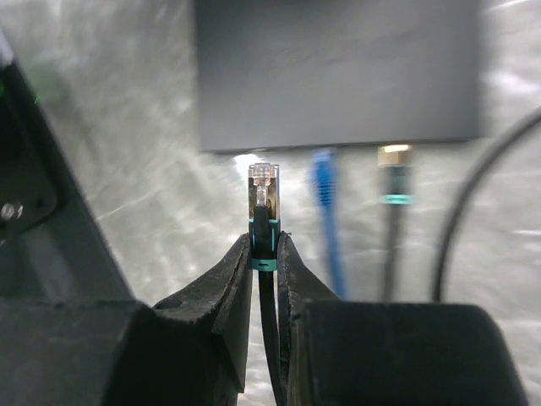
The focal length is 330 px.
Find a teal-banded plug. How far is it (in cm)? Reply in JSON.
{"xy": [395, 178], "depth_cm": 20.1}
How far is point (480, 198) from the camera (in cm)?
19.4
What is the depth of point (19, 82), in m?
0.254
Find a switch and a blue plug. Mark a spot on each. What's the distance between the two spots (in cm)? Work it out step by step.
Switch: at (338, 71), depth ≈ 20.6 cm
Blue plug: at (323, 173), depth ≈ 21.1 cm
Offset across the image ≈ 6.4 cm
Depth offset = 21.1 - 20.6 = 0.5 cm
Total distance = √(offset across the image² + depth offset²) = √(6.4² + 0.5²) = 6.4 cm
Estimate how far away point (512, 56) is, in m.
0.185
